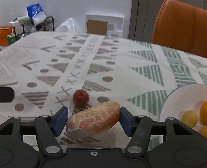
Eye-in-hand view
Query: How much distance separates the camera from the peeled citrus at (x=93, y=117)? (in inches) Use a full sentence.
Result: Judging by eye, the peeled citrus at (x=93, y=117) is 4.8in from the camera.
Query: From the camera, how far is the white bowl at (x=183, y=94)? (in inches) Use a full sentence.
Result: The white bowl at (x=183, y=94) lies at roughly 7.3in from the camera.
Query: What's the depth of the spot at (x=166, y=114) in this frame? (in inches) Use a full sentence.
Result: The photo places the spot at (x=166, y=114) at a depth of 6.2in.
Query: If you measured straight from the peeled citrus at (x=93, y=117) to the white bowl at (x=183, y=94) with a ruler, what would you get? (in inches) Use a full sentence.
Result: Measured point to point, the peeled citrus at (x=93, y=117) and the white bowl at (x=183, y=94) are 5.7in apart.
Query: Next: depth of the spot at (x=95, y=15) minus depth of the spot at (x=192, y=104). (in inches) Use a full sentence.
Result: Measured from the camera, the spot at (x=95, y=15) sits behind the spot at (x=192, y=104) by 50.5in.
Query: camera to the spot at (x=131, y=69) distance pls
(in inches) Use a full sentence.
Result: The spot at (x=131, y=69) sits 10.7in from the camera.
